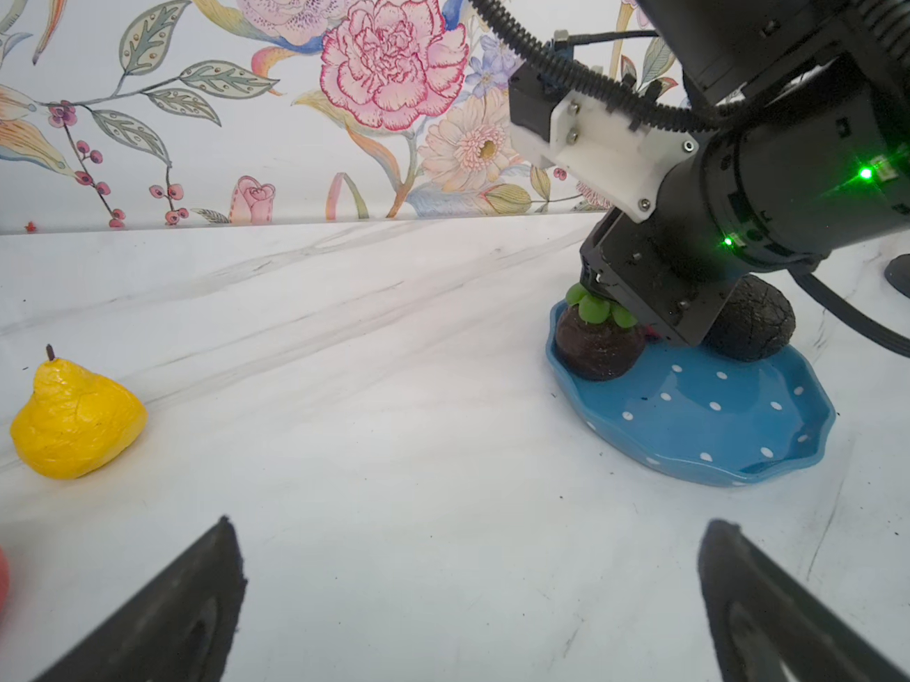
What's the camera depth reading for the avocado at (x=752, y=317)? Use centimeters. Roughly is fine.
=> Around 33cm
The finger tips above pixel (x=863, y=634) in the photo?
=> Yes
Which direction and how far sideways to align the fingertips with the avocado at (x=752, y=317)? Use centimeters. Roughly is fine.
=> 20cm right
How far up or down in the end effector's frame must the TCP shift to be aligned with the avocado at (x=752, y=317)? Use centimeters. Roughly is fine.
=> 8cm down
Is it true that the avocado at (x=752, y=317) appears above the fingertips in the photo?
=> Yes
